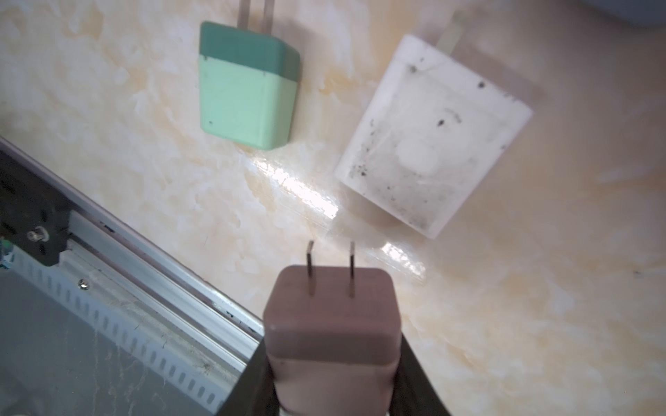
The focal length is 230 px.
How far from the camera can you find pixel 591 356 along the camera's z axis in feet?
0.426

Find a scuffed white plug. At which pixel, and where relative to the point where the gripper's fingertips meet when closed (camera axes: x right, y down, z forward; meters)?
(432, 137), offset (0.039, -0.076, -0.007)

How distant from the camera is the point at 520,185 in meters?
0.113

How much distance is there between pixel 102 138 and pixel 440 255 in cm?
23.6

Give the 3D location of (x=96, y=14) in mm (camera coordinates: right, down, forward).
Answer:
(-138, -108, 137)

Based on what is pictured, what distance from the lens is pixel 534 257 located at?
0.122m

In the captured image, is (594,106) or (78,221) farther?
(78,221)

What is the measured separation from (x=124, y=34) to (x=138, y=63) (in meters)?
0.016

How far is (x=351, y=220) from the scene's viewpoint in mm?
139

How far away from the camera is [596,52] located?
94mm

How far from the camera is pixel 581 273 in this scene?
119 mm

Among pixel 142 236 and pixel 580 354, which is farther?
pixel 142 236

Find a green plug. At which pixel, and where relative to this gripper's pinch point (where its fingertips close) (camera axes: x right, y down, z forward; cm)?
(248, 90), offset (-3.6, -10.0, 0.9)

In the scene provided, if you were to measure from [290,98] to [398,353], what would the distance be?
0.364 feet

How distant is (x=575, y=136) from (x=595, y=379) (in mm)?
133

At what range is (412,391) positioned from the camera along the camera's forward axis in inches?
2.48

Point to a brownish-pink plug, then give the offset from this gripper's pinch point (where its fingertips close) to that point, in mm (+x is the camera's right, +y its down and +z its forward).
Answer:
[331, 324], offset (1, -20, -29)

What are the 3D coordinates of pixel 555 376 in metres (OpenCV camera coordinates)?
(0.134, 0.094, 0.138)

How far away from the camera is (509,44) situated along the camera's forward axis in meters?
0.099

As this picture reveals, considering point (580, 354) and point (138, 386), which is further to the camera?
point (138, 386)
